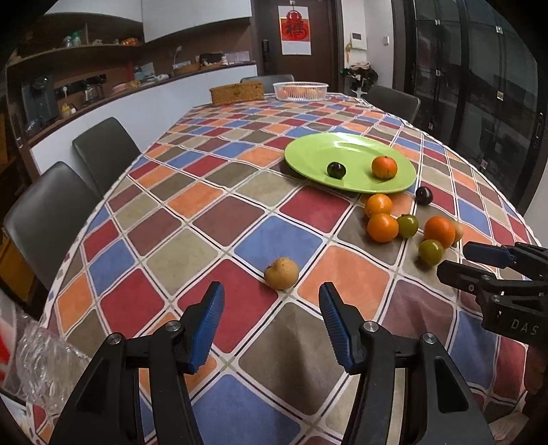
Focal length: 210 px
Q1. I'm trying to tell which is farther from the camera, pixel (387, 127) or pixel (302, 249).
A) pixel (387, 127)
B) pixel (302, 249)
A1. A) pixel (387, 127)

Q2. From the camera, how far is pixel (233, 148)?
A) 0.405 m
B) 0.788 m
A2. A) 0.405 m

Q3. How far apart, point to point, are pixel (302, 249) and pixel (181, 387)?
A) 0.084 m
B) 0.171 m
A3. B) 0.171 m

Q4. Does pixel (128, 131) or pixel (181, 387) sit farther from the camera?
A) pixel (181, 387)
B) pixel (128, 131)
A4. B) pixel (128, 131)

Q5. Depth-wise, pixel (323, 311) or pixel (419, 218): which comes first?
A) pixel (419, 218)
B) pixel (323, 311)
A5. B) pixel (323, 311)

